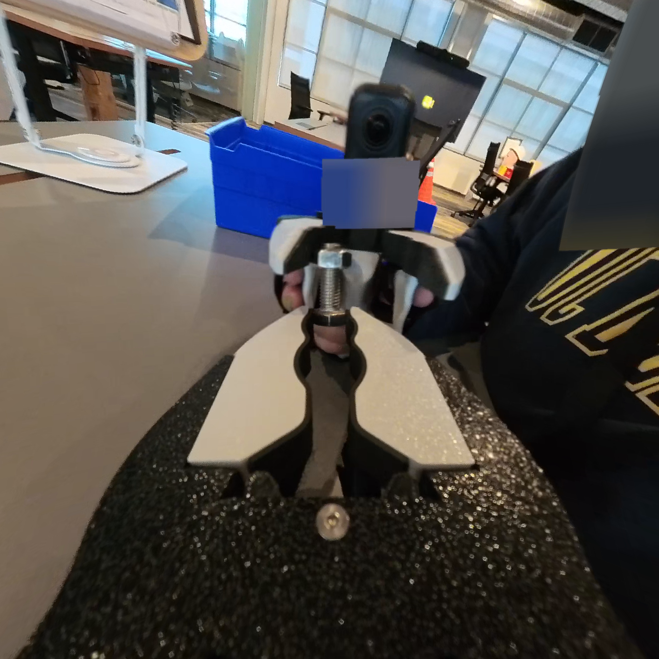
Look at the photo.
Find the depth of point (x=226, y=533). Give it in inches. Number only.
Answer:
1.9
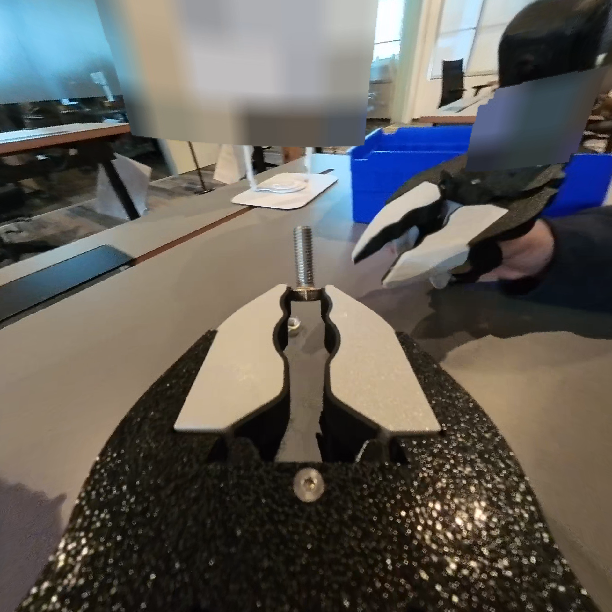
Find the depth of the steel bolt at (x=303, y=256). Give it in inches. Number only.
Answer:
4.9
